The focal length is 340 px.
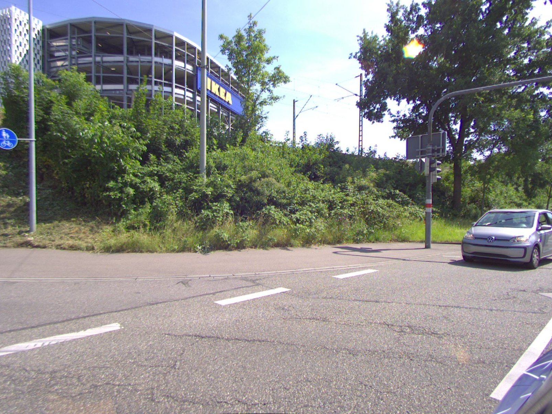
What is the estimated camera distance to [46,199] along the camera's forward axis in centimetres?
1263

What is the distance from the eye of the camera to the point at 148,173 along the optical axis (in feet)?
43.4

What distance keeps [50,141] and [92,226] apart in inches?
203

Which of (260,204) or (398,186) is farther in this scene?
(398,186)

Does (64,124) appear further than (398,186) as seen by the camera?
No

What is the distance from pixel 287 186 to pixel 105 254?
273 inches

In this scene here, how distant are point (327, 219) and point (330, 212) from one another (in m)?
0.93

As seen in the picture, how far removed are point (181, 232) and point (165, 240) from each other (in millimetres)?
711

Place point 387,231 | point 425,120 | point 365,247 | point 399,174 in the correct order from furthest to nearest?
1. point 425,120
2. point 399,174
3. point 387,231
4. point 365,247

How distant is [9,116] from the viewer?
13.5 meters

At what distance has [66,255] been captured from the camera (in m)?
9.02

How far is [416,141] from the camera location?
13.4 m

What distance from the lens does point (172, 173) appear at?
13002 mm

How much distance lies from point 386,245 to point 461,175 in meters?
19.9

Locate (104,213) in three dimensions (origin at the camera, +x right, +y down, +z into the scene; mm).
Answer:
(-6223, 226, 12130)

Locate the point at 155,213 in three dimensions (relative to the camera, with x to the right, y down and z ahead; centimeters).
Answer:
(-403, 20, 1127)

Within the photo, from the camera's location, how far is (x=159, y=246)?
1015cm

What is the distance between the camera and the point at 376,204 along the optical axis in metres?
16.1

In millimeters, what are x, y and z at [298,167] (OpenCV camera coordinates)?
(1210, -2064, 18678)

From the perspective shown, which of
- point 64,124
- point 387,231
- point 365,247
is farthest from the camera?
point 387,231

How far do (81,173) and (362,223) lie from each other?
37.5 feet

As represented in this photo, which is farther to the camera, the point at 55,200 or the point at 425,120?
the point at 425,120

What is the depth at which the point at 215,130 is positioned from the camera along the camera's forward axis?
65.0ft
